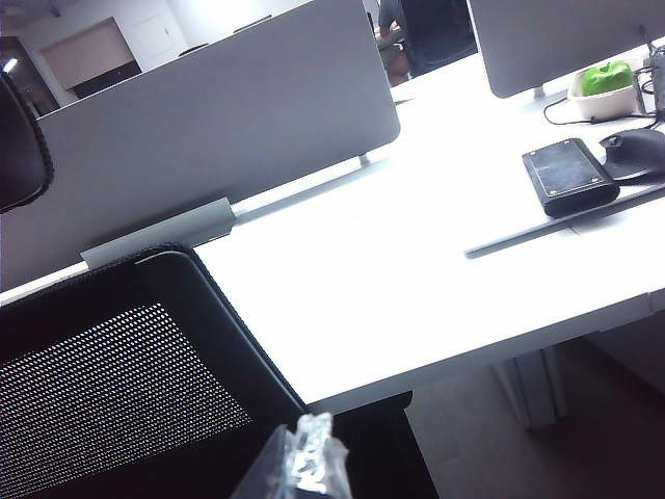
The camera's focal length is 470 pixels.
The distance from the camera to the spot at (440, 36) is 88 inches.
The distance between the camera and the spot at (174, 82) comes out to 41 inches.
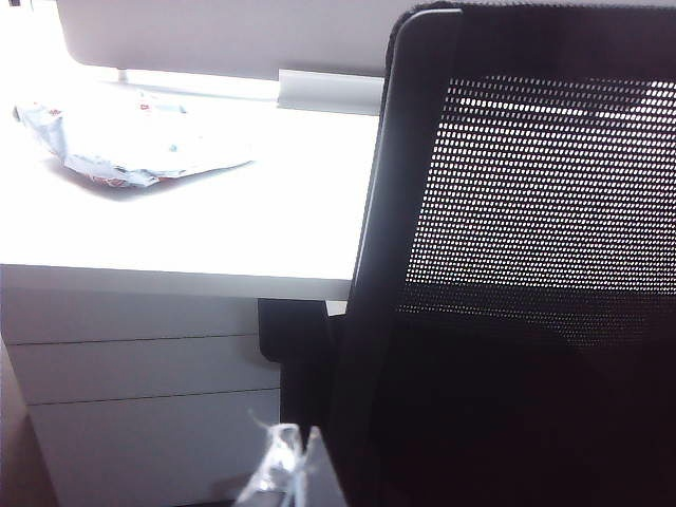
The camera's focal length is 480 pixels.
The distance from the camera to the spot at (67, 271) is 17 inches.
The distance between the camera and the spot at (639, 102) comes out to 11 inches.
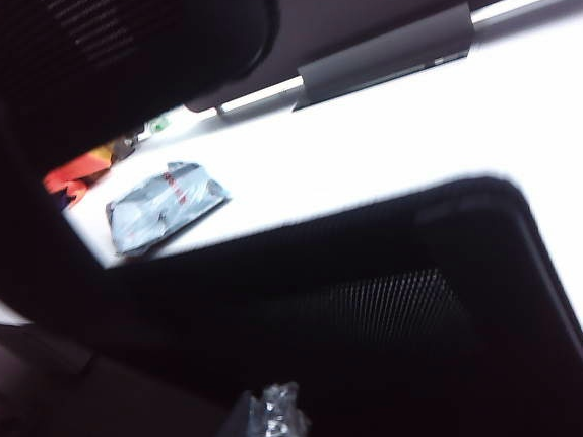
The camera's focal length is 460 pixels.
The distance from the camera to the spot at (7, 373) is 104 inches.
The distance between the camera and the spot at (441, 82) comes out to 30 inches.
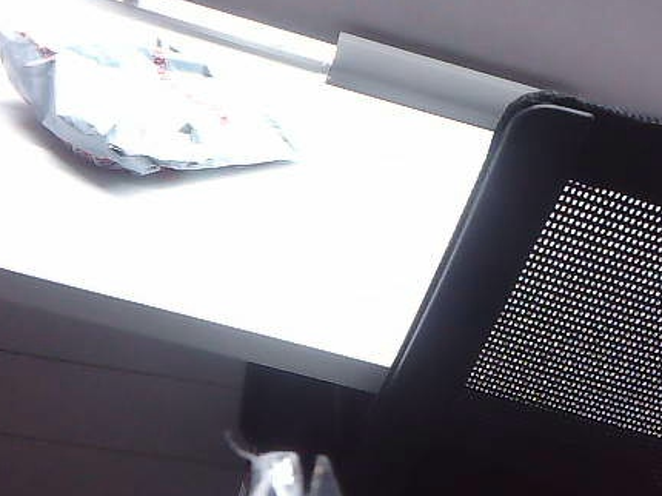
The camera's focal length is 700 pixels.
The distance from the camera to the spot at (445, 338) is 15 inches.
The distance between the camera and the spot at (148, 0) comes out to 45 inches.
